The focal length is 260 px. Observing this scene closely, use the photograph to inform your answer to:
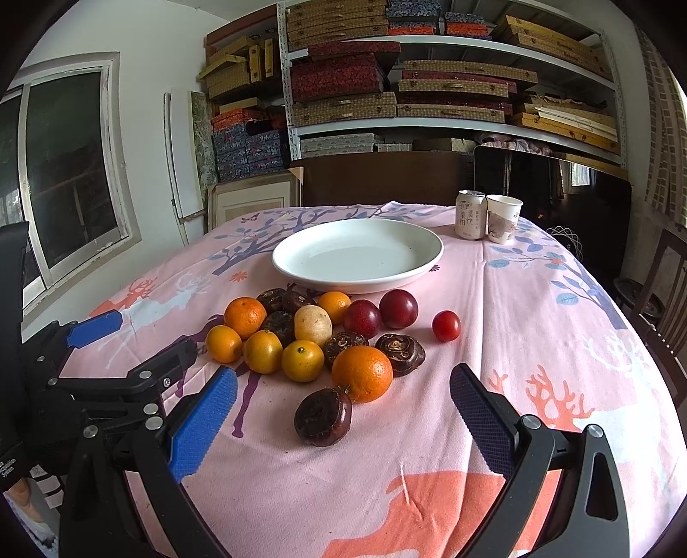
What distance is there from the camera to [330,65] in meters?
0.888

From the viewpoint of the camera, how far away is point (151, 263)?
1163mm

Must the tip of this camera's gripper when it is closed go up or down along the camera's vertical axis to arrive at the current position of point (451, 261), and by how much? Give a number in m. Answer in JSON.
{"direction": "up", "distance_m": 0.086}

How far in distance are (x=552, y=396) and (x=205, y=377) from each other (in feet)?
1.041

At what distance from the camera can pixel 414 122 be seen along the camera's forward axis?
1032 mm

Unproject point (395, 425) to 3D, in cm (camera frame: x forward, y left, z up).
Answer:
(16.9, -3.5, -9.4)

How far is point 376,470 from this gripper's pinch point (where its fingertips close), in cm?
7.8

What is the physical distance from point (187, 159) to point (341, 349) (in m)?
1.629

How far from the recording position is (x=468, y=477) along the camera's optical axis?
0.399ft

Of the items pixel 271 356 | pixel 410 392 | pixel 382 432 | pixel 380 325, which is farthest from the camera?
pixel 380 325

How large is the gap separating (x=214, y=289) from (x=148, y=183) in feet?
4.050

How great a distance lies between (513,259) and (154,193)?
1586 millimetres

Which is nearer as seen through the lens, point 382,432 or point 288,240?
point 382,432

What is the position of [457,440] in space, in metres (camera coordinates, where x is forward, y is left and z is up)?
(0.148, -0.077, -0.100)

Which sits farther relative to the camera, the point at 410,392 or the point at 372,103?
the point at 372,103

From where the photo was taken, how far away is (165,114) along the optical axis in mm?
978

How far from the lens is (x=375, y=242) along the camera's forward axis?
46.0cm

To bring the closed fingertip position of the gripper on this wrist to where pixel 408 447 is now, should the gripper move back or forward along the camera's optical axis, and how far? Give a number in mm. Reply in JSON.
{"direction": "forward", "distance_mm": 22}

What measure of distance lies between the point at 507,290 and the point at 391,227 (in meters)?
0.245

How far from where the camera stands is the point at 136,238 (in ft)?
3.504

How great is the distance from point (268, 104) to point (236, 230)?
4.964 ft

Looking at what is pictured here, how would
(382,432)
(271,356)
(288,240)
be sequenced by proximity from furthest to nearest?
(288,240)
(271,356)
(382,432)

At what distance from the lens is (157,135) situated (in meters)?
0.992

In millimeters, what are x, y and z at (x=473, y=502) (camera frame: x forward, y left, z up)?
(106, -76, -125)

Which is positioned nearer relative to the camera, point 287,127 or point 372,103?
point 372,103

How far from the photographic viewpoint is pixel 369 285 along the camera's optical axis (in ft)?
0.951

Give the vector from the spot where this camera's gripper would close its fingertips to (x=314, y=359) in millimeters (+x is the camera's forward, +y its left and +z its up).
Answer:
(77, 26, -16)
